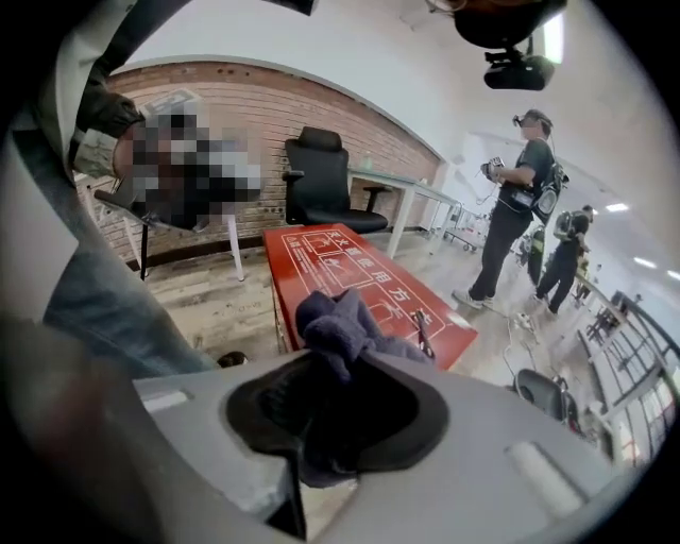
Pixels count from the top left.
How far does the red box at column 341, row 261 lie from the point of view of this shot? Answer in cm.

~24.7 centimeters

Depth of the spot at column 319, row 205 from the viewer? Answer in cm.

~114.1 centimeters

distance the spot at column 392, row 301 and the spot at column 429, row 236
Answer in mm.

~3157 millimeters

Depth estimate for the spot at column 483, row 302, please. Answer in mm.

~1143 millimeters

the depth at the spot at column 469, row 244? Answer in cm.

~272.0 centimeters

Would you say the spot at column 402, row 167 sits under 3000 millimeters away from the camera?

yes

